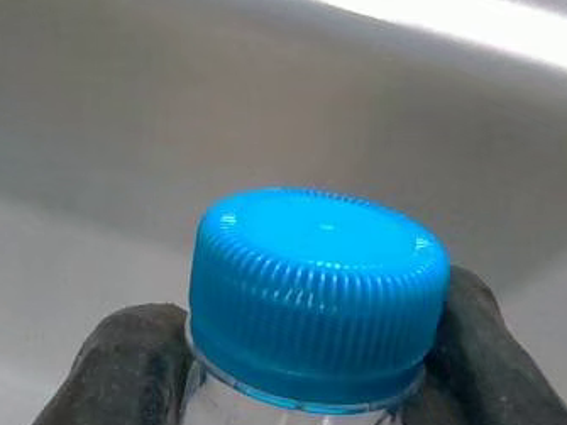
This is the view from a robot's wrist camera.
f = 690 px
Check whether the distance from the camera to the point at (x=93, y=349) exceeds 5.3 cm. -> Yes
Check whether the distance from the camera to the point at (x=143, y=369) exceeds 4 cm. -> Yes
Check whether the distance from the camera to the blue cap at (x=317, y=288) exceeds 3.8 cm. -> Yes
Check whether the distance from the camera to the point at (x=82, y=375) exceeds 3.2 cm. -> Yes
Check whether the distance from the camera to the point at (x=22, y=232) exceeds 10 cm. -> Yes
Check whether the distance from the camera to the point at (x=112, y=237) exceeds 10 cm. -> Yes
